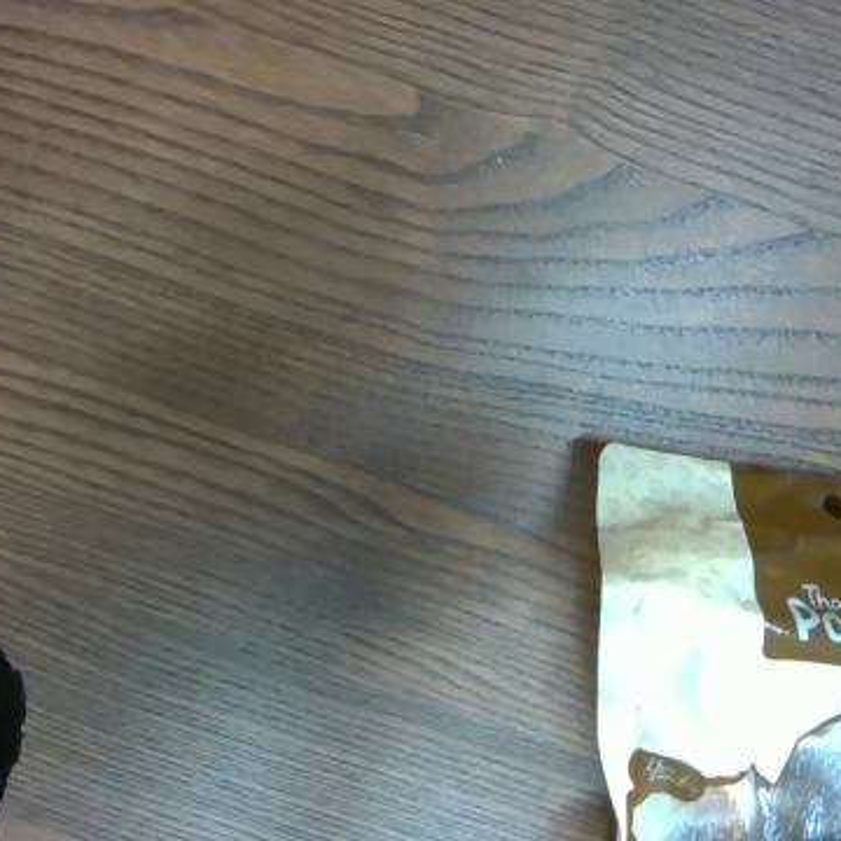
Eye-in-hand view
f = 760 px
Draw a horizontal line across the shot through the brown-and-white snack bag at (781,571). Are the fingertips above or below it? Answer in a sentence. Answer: In the shot, the fingertips are below the brown-and-white snack bag at (781,571).
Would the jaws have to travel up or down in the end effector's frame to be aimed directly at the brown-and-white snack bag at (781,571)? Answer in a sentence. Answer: It's down in the gripper's frame.
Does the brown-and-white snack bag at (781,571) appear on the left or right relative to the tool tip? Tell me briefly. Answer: Looks like right.
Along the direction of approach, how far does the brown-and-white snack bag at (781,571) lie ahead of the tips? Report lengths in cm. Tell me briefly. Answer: Approximately 12.5 cm.
